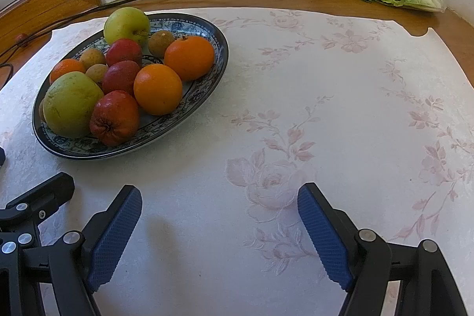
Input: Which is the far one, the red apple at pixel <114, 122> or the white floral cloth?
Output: the white floral cloth
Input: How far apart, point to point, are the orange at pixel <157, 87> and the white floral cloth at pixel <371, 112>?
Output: 15.0 cm
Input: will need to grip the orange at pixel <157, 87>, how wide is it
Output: 3.2 cm
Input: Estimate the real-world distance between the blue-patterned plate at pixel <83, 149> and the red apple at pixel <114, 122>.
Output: 4.0 cm
